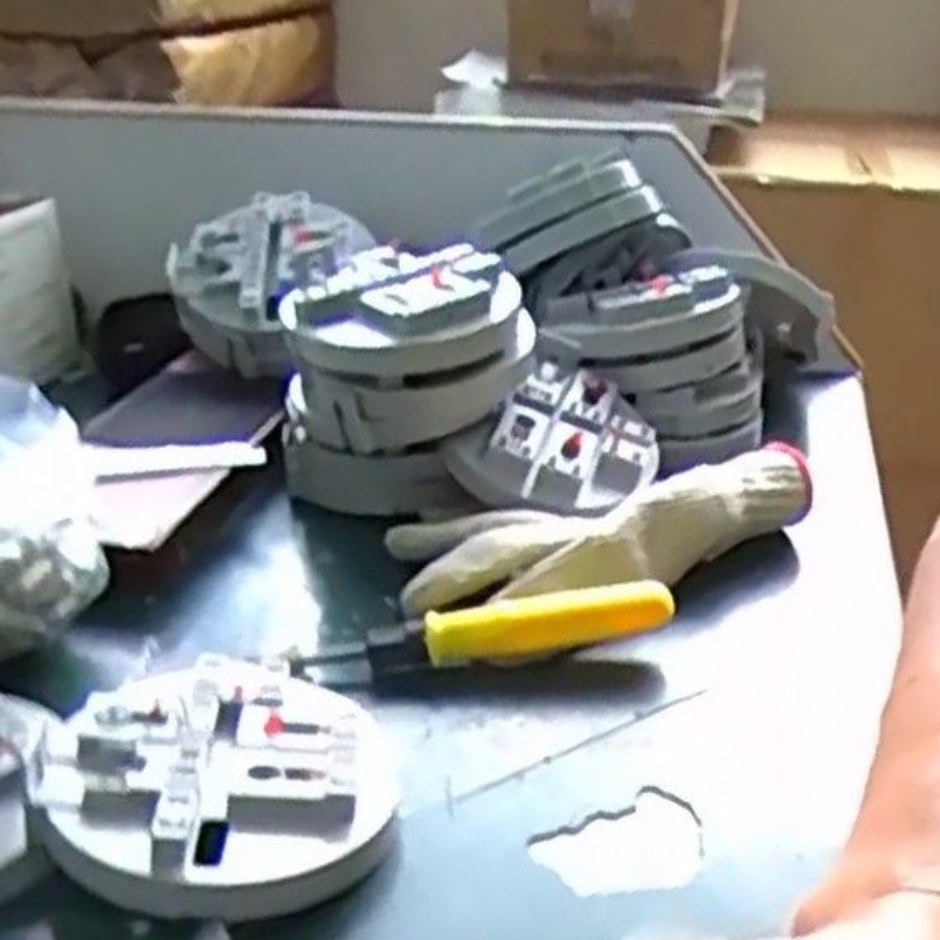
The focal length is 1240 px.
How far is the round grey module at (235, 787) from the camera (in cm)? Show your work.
Endpoints: (28, 787), (398, 787)
Actual size ≈ 11.1 cm
Apparent size = 398 − 28 = 370 px
Depth = focal length × actual size / apparent size = 1240 × 11.1 / 370 = 37.2 cm
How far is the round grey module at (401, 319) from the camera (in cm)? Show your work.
Endpoints: (281, 322), (522, 305)
Actual size ≈ 10.9 cm
Apparent size = √((522 − 281)² + (322 − 305)²) = 242 px
Depth = focal length × actual size / apparent size = 1240 × 10.9 / 242 = 55.9 cm
